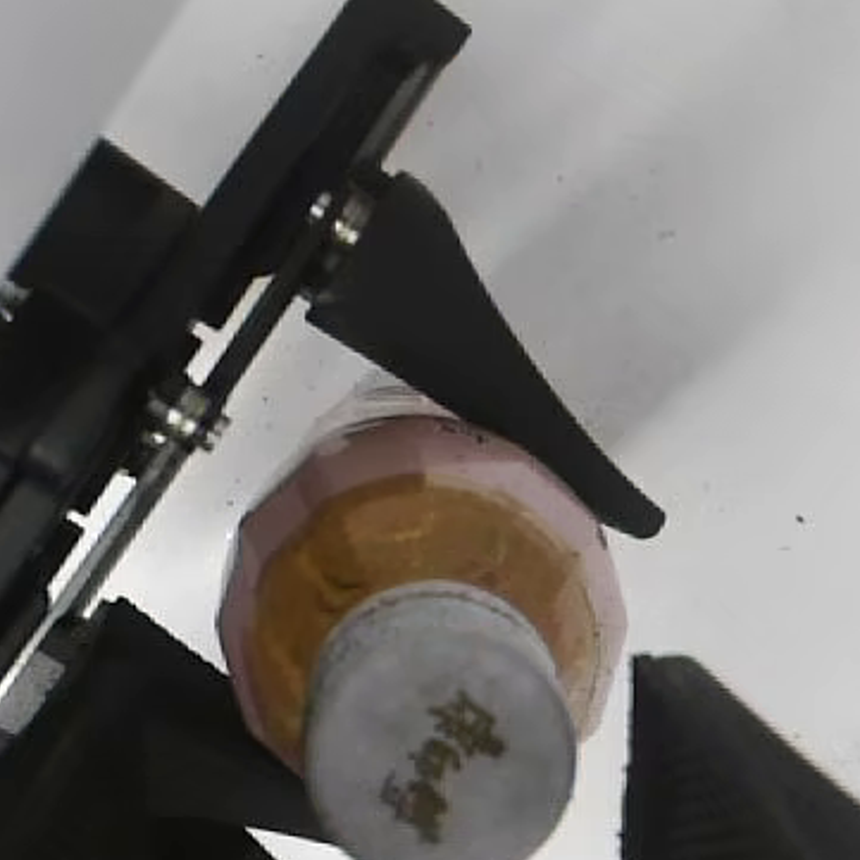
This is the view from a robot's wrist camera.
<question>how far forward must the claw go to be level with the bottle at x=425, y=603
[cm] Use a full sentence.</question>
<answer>The axial distance from the jaws to the bottle at x=425, y=603 is 1.6 cm.</answer>
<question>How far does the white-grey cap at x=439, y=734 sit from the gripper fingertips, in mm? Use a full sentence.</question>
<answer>The gap between the jaw tips and the white-grey cap at x=439, y=734 is about 7 mm.</answer>
